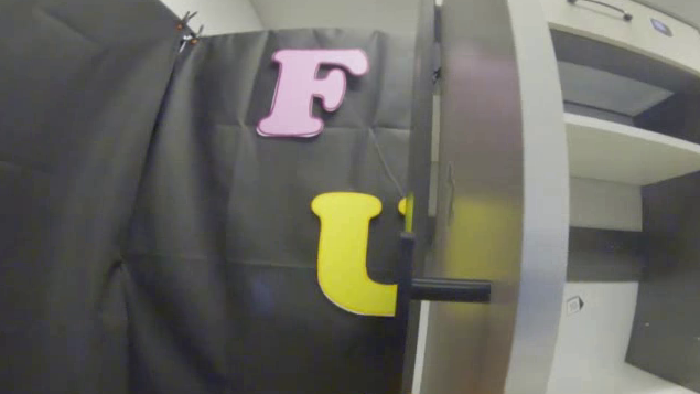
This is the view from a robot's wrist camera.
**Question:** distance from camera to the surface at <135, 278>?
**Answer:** Around 70.5 cm.

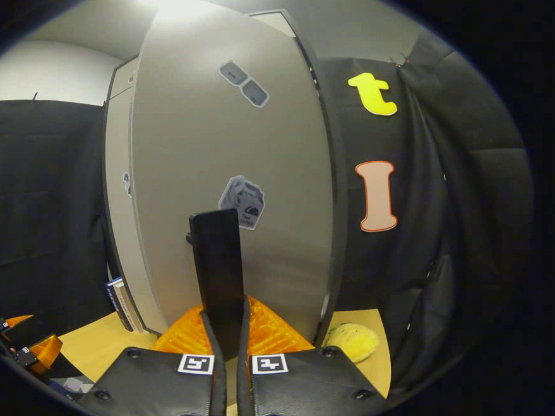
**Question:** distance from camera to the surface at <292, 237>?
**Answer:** Around 16.0 cm.

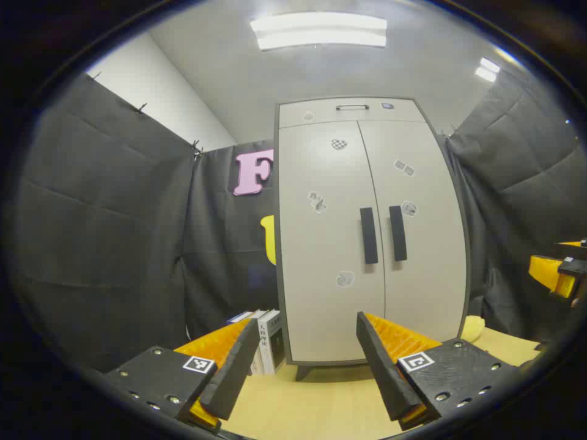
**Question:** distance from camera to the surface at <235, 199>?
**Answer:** Around 114.3 cm.

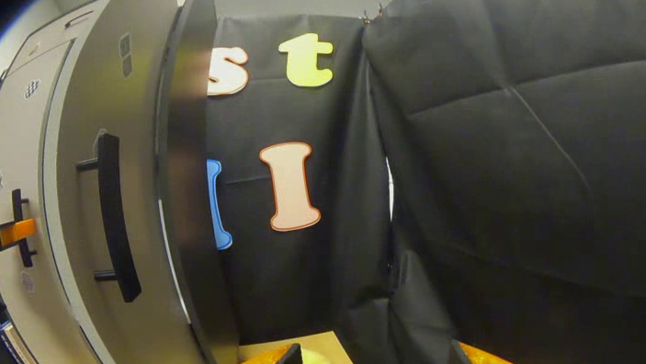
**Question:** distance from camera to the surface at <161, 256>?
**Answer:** Around 35.3 cm.

